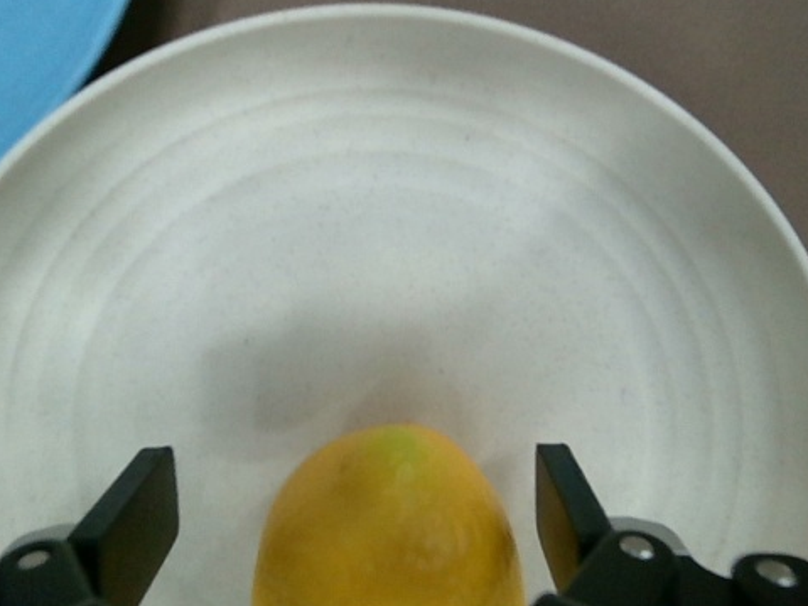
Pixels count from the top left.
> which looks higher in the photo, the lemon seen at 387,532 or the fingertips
the fingertips
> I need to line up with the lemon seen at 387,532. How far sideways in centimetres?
0.8 right
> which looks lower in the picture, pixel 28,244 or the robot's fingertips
the robot's fingertips
